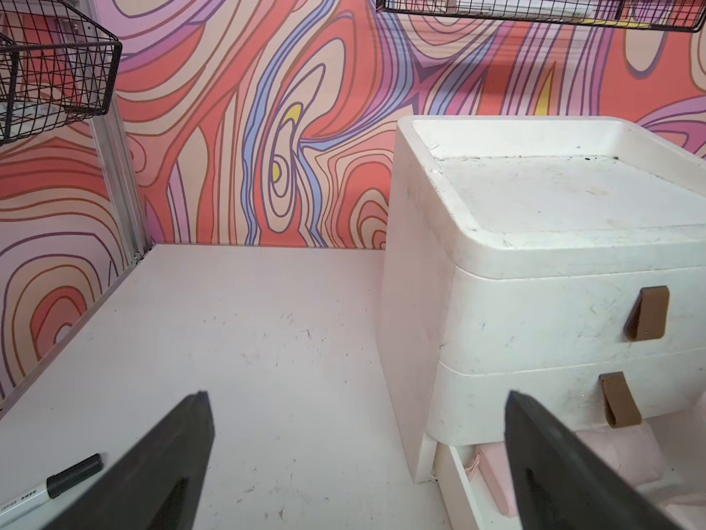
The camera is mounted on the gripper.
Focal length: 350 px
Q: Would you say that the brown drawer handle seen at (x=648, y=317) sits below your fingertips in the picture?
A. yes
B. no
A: B.
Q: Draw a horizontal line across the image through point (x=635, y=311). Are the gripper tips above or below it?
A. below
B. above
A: A.
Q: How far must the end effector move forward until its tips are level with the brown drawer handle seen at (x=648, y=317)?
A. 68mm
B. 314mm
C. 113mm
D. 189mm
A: C.
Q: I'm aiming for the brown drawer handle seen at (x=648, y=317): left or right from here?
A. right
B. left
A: A.
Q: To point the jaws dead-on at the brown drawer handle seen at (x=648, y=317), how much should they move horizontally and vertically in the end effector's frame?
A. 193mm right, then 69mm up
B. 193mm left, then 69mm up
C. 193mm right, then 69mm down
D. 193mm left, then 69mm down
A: C.
